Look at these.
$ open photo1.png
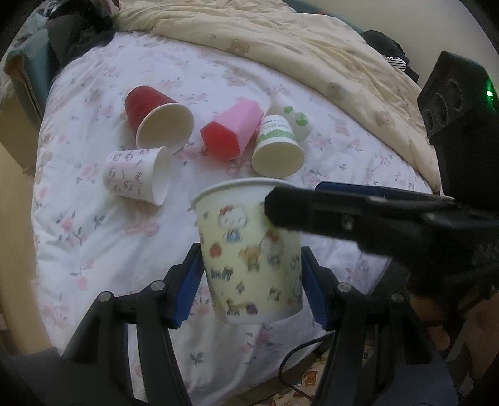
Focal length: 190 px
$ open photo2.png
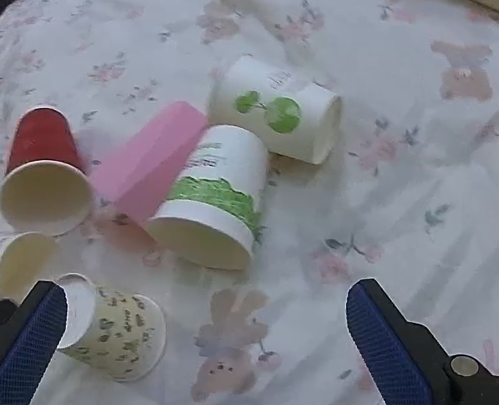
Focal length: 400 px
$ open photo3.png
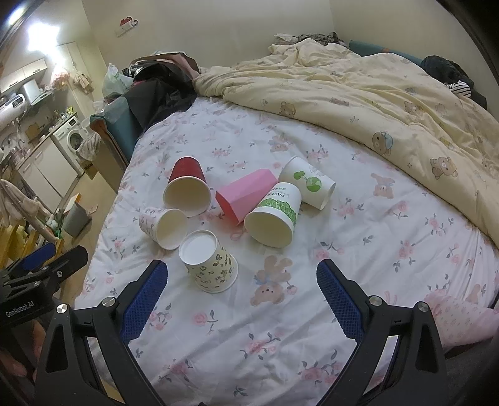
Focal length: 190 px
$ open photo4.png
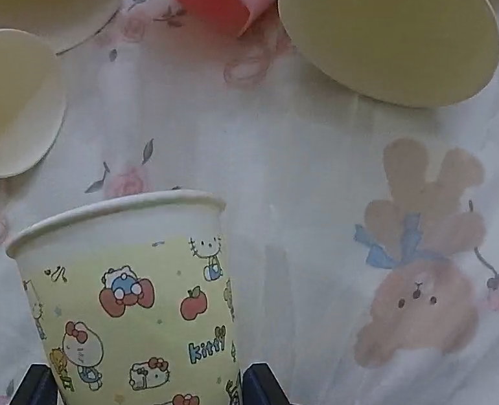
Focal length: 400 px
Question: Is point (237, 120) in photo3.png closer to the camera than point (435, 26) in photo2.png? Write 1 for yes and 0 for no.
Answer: 0

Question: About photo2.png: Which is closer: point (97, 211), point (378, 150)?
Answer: point (378, 150)

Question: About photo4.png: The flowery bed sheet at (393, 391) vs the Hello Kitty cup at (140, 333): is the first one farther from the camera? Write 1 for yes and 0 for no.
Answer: 1

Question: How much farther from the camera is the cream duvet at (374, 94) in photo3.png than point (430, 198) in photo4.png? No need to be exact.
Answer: 30 cm

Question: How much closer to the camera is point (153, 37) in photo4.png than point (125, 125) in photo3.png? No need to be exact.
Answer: 39 cm

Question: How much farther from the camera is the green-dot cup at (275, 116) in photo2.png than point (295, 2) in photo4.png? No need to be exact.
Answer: 14 cm

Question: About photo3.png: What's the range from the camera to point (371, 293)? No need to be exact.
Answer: 19 cm

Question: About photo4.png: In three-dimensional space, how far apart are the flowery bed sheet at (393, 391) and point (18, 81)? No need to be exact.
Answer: 20 cm

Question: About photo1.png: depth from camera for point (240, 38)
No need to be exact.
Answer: 39 cm

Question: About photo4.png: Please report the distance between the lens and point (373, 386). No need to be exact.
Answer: 11 cm

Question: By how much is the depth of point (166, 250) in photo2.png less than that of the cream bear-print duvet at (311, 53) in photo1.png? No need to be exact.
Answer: 15 cm

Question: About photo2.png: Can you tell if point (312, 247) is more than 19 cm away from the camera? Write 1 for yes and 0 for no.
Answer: 1

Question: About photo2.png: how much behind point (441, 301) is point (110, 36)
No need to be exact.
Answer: 27 cm

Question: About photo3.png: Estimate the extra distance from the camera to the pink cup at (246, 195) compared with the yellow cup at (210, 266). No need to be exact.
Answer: 7 cm

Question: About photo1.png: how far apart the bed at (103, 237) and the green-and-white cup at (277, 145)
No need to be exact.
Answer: 25 cm

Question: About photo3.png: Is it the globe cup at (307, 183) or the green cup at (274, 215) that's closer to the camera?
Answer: the green cup

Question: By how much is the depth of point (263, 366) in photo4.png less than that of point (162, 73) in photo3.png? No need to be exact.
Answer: 79 cm

